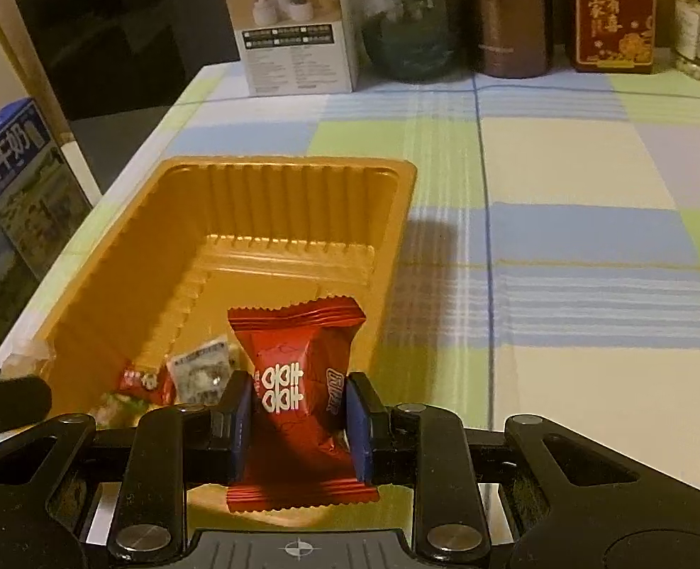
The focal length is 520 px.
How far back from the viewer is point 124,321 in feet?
1.178

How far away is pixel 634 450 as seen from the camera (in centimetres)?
26.6

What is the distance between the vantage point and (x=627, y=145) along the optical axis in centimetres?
46.7

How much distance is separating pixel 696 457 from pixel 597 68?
492 millimetres

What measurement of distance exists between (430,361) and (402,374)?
0.068 ft

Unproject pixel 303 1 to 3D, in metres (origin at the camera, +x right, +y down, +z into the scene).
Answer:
(-0.046, -0.313, 0.528)

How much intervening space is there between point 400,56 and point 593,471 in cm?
59.0

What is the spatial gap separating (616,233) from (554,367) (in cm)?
14.3

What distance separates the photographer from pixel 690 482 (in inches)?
9.58

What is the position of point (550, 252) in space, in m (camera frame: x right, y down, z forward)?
(0.154, -0.023, 0.389)

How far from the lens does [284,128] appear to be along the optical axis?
572mm

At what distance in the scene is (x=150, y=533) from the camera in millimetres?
58

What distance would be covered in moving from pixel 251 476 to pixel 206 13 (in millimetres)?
946

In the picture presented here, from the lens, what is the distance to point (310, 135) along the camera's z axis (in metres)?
0.553

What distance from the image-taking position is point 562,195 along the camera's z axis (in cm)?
43.0

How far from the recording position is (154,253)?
394 mm

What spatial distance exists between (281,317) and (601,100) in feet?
1.765

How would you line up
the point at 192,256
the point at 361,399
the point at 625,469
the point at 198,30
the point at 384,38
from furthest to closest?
the point at 198,30 > the point at 384,38 > the point at 192,256 > the point at 361,399 > the point at 625,469

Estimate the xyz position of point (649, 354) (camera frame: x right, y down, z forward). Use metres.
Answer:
(0.198, 0.048, 0.309)

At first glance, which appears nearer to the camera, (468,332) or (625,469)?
(625,469)

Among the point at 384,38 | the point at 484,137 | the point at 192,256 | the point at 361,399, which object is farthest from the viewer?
the point at 384,38

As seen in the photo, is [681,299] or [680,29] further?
[680,29]

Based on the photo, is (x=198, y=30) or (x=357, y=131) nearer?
(x=357, y=131)
